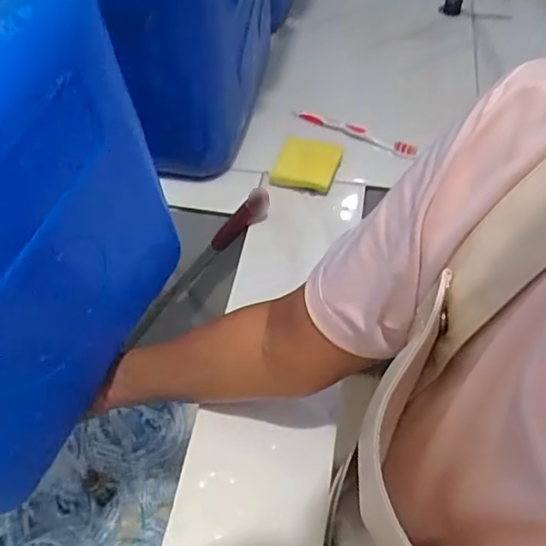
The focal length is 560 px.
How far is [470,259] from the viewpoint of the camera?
0.267 metres

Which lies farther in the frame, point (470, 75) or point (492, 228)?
point (470, 75)

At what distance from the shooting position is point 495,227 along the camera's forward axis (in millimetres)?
257

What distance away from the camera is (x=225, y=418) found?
0.515 metres

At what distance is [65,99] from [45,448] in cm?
32.0

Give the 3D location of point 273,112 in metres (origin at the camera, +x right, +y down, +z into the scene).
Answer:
(0.000, -0.228, 0.798)

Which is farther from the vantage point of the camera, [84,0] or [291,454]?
[291,454]

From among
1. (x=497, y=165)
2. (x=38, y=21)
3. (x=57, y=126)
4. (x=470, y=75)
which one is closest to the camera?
(x=497, y=165)

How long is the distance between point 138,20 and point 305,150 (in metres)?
0.286

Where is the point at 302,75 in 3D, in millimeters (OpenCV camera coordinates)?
(45, -302, 860)

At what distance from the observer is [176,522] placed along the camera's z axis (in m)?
0.469

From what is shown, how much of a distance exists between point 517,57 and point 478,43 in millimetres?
70

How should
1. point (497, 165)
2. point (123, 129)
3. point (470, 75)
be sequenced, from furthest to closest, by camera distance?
point (470, 75)
point (123, 129)
point (497, 165)

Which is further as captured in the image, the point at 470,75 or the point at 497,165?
the point at 470,75

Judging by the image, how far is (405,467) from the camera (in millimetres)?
290

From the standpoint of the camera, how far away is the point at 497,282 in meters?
0.250

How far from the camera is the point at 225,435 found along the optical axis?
0.509 meters

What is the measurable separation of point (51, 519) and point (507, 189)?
2.662 ft

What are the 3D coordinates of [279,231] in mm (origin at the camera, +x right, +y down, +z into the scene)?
(8, -49, 673)

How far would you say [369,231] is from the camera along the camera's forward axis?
0.337m

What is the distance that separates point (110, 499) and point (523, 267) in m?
0.792

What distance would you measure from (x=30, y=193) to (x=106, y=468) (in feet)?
2.142

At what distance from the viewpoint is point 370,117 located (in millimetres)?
889
